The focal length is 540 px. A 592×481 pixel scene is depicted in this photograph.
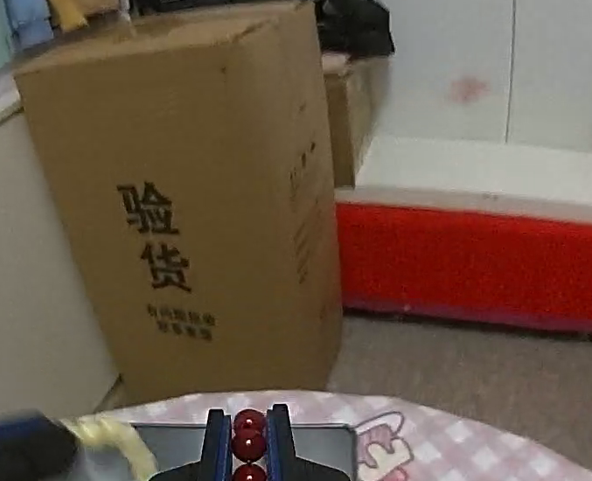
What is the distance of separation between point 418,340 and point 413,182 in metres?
0.403

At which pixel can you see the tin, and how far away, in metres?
(324,444), 0.226 metres

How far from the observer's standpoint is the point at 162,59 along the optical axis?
2.347ft

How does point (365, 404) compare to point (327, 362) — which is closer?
point (365, 404)

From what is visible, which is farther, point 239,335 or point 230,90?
point 239,335

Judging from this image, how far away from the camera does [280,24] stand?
2.619 feet

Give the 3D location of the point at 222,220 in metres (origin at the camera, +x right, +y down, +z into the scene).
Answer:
(-0.117, -0.032, 0.864)

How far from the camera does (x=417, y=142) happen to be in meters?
1.423

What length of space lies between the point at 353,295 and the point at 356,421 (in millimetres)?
1032

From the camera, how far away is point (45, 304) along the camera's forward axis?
3.188 ft

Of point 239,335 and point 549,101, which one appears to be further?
point 549,101

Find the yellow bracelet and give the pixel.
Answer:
(117, 438)

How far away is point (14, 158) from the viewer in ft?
2.835

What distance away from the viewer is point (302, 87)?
0.888 m

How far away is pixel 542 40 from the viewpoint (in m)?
1.211

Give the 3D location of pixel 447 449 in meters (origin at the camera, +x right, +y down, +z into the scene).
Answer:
(0.089, 0.116, 0.285)

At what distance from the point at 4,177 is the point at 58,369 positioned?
415 millimetres

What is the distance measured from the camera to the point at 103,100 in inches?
30.83

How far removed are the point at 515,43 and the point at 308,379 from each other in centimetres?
96.8
